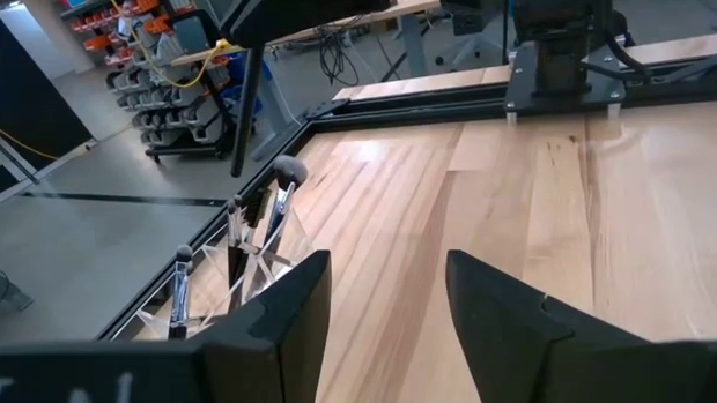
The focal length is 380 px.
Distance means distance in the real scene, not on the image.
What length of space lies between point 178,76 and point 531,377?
2.853 metres

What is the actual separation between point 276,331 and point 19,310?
8.988 ft

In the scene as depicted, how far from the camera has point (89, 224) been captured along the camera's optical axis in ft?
8.612

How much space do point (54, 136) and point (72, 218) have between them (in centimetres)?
148.1

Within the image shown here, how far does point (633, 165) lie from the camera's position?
34.4cm

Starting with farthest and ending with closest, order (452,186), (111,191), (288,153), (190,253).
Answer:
(111,191), (288,153), (452,186), (190,253)

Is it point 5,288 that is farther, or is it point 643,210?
point 5,288

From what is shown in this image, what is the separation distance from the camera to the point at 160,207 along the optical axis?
8.279ft

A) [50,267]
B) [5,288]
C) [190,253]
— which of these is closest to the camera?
[190,253]

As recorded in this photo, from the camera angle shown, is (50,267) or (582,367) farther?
(50,267)

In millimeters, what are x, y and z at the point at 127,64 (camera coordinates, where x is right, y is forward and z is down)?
(-1705, 2742, -1017)

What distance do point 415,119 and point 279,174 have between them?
0.292 meters

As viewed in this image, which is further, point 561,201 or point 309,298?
point 561,201

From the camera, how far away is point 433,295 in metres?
0.297

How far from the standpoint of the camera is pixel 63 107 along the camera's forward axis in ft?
12.313

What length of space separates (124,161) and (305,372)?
412.2 centimetres

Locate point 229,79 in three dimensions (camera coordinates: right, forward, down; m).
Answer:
(-1.018, 2.947, -0.967)

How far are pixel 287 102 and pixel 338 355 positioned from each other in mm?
3261

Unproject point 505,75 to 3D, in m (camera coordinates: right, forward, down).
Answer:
(0.222, 0.564, -0.190)

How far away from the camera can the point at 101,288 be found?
1.963 meters

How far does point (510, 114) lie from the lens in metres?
0.454

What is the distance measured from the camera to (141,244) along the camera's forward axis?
2209mm

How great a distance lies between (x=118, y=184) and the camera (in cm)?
310.2
